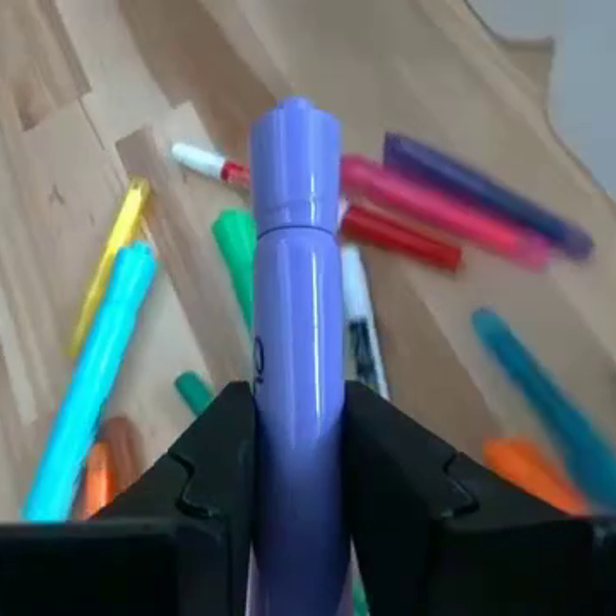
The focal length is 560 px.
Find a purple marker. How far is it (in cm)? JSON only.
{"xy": [295, 307], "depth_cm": 9.5}
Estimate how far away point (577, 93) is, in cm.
21.2
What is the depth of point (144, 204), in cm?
25.9
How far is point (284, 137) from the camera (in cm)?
10.2
